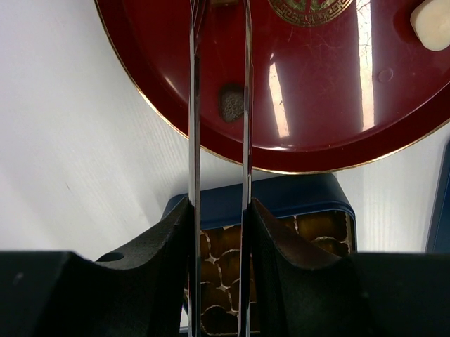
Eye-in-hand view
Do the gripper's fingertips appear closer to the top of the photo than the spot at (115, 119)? No.
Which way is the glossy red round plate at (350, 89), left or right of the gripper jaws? Right, I think.
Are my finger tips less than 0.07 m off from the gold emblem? no
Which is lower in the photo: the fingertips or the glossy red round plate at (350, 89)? In the photo, the fingertips appear lower than the glossy red round plate at (350, 89).
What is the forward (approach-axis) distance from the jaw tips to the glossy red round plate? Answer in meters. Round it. 0.11 m from the fingertips.
